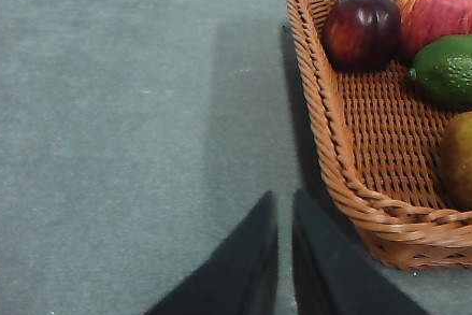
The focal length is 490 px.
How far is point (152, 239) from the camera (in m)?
0.252
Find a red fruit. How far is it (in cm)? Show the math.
Location: (361, 23)
Edges: (323, 30), (399, 30)
Size in pixels = 399 - 323 = 76 px
Real size ≈ 6.0 cm
Depth = focal length * real size / size in pixels = 490 * 6.0 / 76 = 38.7 cm
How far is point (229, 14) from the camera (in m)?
0.493
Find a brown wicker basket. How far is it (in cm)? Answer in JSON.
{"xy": [376, 130], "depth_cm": 33.5}
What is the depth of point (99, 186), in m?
0.279
